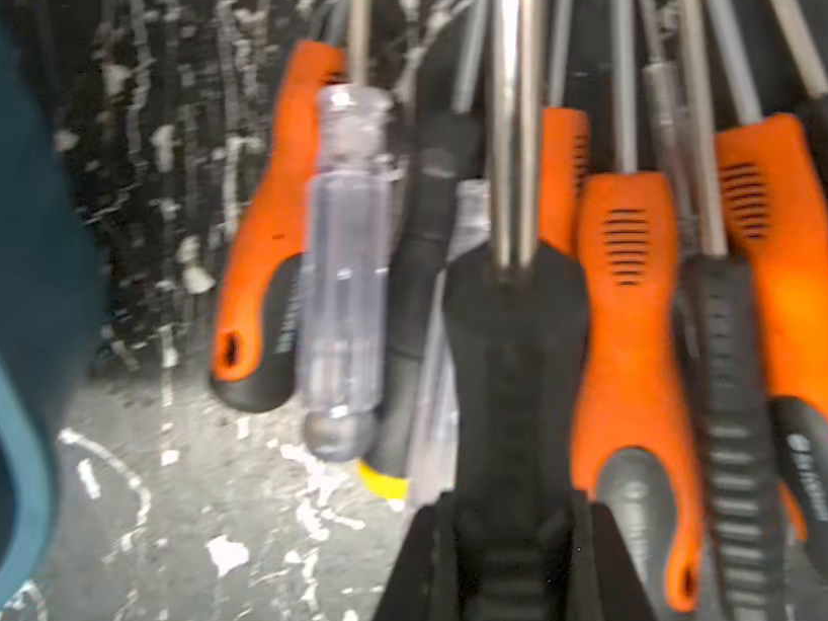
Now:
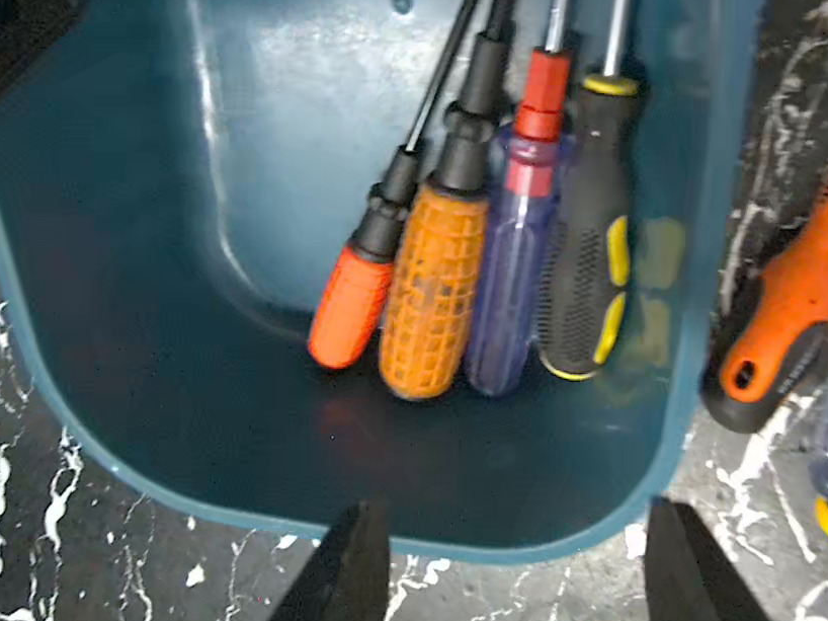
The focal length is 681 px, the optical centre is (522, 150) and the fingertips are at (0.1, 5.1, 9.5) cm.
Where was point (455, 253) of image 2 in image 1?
out of view
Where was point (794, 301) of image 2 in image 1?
[259, 241]
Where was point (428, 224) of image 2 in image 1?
out of view
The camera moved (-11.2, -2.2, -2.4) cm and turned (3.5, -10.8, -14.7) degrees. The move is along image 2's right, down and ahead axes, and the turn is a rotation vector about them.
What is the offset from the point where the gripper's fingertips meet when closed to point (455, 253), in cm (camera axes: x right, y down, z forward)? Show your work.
Same point in image 1: out of view, so can't triangulate
Estimated depth ~ 20.0 cm
Right of the camera ~ -2.0 cm
Down from the camera ~ 2.8 cm
From the fingertips = (right, down, depth) - fingertips = (-2.0, 2.8, 20.0) - (0.1, 5.1, 9.5) = (-2.1, -2.3, 10.5) cm
Between the fingers? no
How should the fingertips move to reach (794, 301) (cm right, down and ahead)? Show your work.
Same point in image 1: (259, 241)
Lens distortion: small
Corrected for the turn = (259, 241) rotated by (-3.5, 10.8, 14.7) degrees = (377, 226)
Parallax in x = 377 - 794 = -417 px
Pixels from centre = 377 - 522 = -145 px
Depth = (focal length * move right - pixels from centre * move ahead) / parallax = (681 * (-11.2) - (-145) * (-2.4)) / (-417) = (-7627.2 - 348) / (-417) = -7975.2 / (-417) = 19.1 cm
Right of the camera ~ 7.6 cm
Down from the camera ~ 4.0 cm
From the fingertips = (right, down, depth) - fingertips = (7.6, 4.0, 19.1) - (0.1, 5.1, 9.5) = (7.5, -1.1, 9.6) cm
Between the fingers? no
